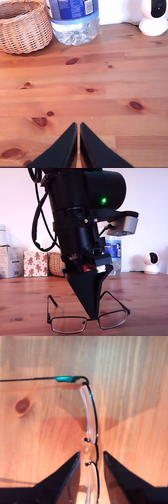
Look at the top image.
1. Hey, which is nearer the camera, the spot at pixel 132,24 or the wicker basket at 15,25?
The wicker basket at 15,25.
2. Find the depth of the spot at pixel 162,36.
Approximately 61.3cm.
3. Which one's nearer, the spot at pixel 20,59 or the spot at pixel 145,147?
The spot at pixel 145,147.
